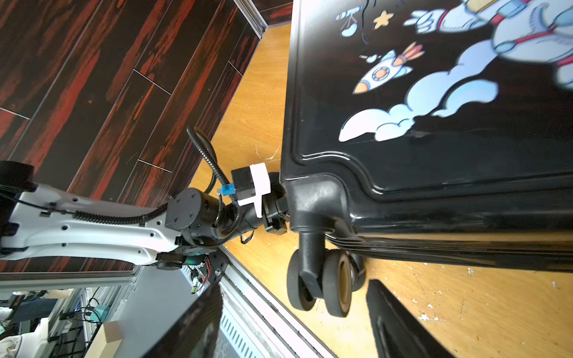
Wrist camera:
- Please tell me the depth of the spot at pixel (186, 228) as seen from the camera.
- The spot at pixel (186, 228) has a depth from the camera of 29.7 centimetres.
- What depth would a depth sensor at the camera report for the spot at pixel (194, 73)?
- The estimated depth of the spot at pixel (194, 73) from the camera is 69.4 centimetres.
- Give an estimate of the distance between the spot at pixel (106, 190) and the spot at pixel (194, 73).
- As the crow flies, the spot at pixel (106, 190) to the spot at pixel (194, 73) is 45.3 centimetres.
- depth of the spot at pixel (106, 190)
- The camera depth at the spot at pixel (106, 190) is 62.4 centimetres.
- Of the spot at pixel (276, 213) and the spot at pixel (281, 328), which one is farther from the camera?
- Comparing how far the spot at pixel (281, 328) and the spot at pixel (276, 213) are from the camera, the farther is the spot at pixel (281, 328).
